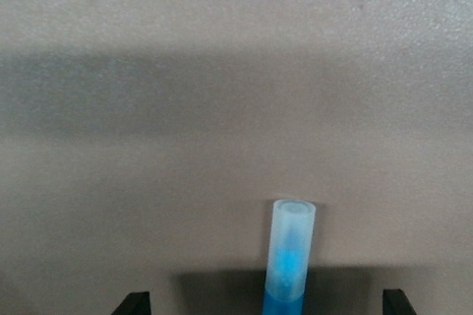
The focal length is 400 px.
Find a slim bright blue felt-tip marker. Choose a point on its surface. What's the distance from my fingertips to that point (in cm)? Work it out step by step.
Where the fingertips would meet: at (267, 297), depth ≈ 16.4 cm
Slim bright blue felt-tip marker: at (292, 229), depth ≈ 14.0 cm
Ahead = object depth - fingertip depth = 14.0 - 16.4 = -2.4 cm
Right of the fingertips ≈ 1.0 cm
Down from the fingertips ≈ -3.3 cm
Total distance = sqrt(ahead^2 + right^2 + down^2) = sqrt((-2.4)^2 + 1.0^2 + (-3.3)^2) = 4.2 cm
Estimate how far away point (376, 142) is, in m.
0.141
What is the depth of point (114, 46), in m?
0.135
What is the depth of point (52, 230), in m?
0.154
